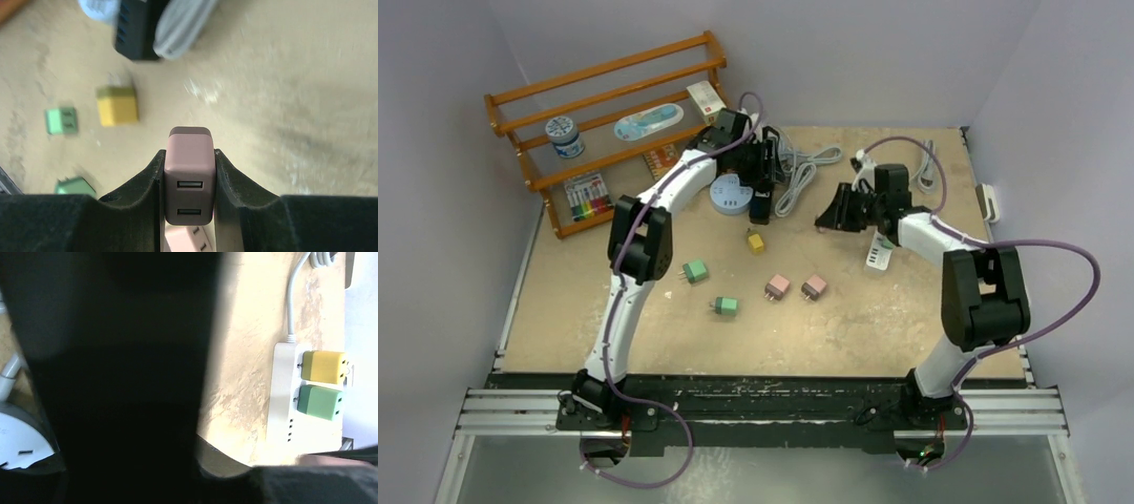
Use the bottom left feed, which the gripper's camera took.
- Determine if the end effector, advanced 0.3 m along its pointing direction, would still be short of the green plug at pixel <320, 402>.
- no
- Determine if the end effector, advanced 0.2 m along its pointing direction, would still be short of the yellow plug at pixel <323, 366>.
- no
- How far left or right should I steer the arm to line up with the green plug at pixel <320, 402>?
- right by 0.231 m
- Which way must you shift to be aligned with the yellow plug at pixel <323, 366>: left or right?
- right
